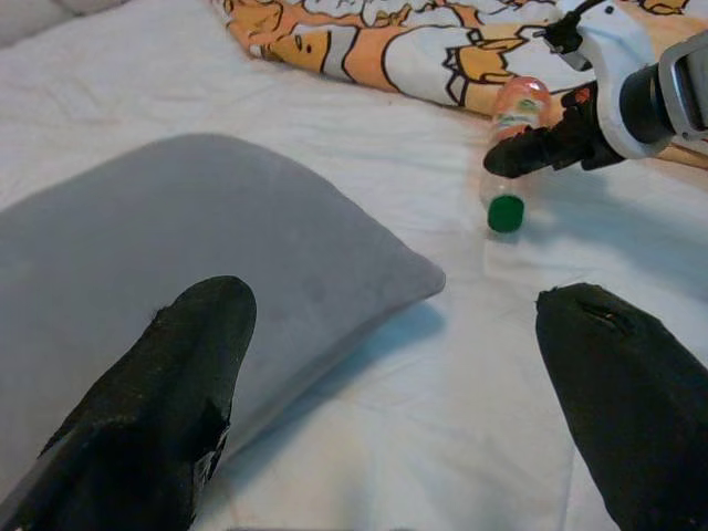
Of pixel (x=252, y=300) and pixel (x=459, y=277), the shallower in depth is pixel (x=252, y=300).
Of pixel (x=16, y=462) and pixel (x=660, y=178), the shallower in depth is pixel (x=16, y=462).
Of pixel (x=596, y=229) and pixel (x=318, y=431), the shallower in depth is pixel (x=318, y=431).
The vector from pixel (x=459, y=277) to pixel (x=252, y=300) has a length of 0.289 m.
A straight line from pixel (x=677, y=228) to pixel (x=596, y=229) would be 0.067 m long.
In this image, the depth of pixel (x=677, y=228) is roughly 0.384 m.
